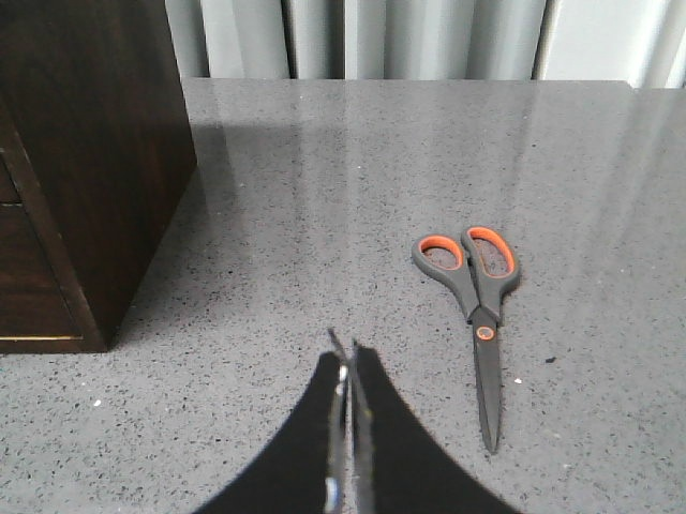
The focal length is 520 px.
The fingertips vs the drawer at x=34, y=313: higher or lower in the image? lower
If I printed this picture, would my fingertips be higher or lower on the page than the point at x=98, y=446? higher
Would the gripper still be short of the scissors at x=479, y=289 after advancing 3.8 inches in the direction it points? yep
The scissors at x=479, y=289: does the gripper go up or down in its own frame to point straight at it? down
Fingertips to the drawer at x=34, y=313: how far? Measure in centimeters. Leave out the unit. 27.6
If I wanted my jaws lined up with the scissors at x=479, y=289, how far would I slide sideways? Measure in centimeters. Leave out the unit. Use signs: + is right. +9.7
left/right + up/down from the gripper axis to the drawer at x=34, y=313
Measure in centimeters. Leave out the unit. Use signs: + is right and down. (-18.6, +7.9)
